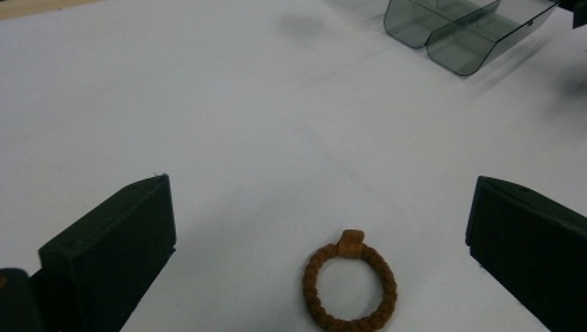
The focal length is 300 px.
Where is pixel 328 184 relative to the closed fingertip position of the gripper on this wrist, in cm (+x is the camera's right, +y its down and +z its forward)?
(1.6, 0.6, 10.4)

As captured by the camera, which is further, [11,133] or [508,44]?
[508,44]

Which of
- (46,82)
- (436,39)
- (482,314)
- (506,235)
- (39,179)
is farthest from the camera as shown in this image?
(436,39)

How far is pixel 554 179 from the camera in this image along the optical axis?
242 millimetres

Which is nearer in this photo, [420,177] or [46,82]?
[420,177]

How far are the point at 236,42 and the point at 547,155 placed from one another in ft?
1.025

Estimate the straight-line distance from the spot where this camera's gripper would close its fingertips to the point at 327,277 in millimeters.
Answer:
86

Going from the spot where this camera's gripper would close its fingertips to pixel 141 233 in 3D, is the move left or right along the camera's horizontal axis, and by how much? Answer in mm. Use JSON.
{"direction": "left", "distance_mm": 46}

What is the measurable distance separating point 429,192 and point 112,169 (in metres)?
0.227

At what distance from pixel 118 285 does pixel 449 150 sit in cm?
25.4

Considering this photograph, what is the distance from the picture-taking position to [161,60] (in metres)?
0.287

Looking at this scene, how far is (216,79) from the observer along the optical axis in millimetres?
277

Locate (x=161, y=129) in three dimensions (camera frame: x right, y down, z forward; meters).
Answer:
(-0.103, -0.029, 0.234)

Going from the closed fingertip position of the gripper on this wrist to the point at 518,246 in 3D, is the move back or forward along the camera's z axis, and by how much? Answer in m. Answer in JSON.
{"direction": "back", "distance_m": 0.042}

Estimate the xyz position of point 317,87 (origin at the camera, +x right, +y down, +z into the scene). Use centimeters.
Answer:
(2.3, -7.4, 28.4)

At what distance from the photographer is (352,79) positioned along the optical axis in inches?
11.70

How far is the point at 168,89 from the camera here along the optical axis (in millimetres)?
263

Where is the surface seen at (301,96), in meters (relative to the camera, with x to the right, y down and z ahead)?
(0.007, -0.064, 0.274)

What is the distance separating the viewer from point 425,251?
19.3 centimetres

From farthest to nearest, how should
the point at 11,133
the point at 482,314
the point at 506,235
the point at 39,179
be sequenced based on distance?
the point at 11,133 → the point at 39,179 → the point at 482,314 → the point at 506,235

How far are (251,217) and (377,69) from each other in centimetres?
21.0

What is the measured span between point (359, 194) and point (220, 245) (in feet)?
0.331

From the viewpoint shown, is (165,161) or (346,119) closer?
(165,161)

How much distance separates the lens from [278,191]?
0.210 meters

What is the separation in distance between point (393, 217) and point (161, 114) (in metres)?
0.196

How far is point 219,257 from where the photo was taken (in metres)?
0.178

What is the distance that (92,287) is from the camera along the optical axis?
2.24 inches
